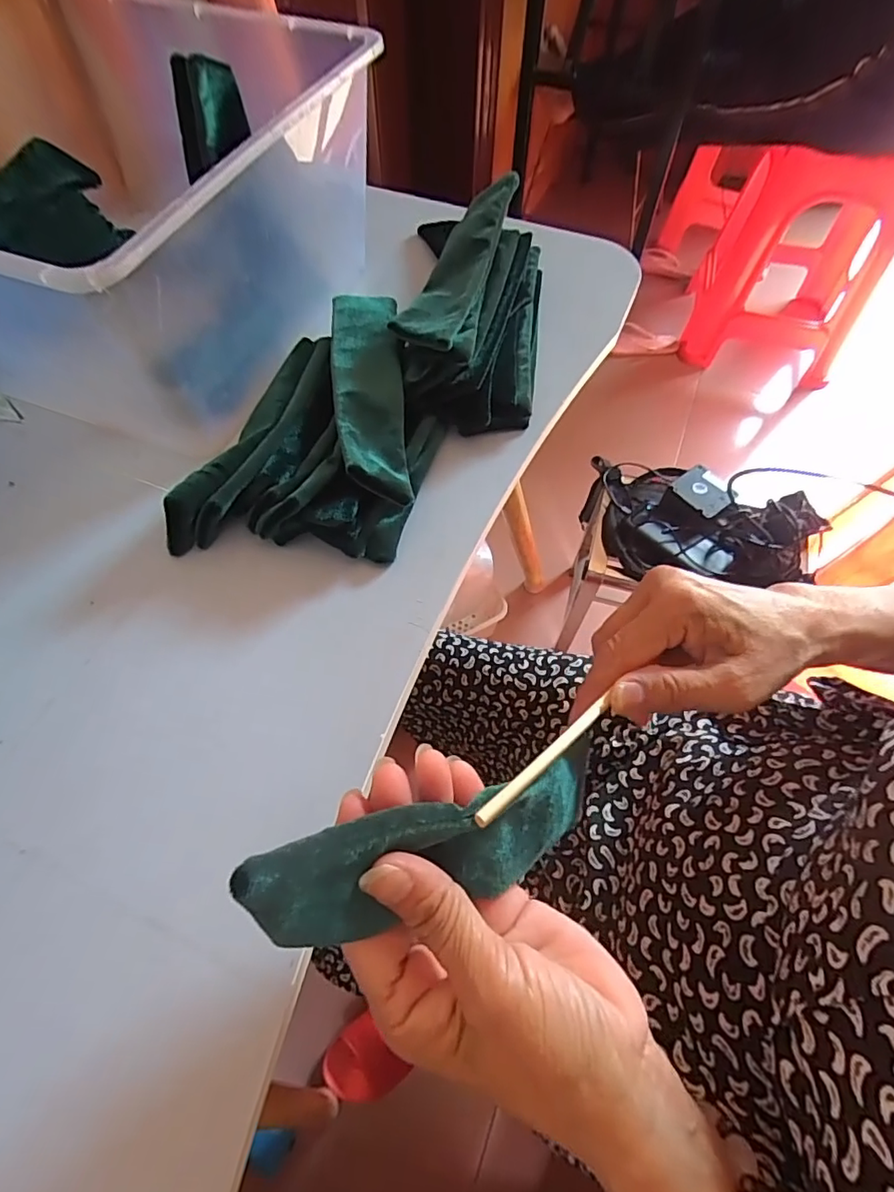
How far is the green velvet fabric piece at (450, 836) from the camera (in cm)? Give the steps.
Endpoints: (231, 897), (587, 767)
Actual size ≈ 14.4 cm
Size in the image = √((587 − 231)² + (897 − 767)²) = 379 px
Focal length ≈ 530 px
Depth = focal length × actual size ÷ size in the image = 530 × 14.4 ÷ 379 = 20.1 cm
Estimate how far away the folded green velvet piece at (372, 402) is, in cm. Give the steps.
Endpoints: (360, 295), (379, 496)
Actual size ≈ 12.9 cm
Size in the image = √((379 − 360)² + (496 − 295)²) = 202 px
Depth = focal length × actual size ÷ size in the image = 530 × 12.9 ÷ 202 = 33.8 cm
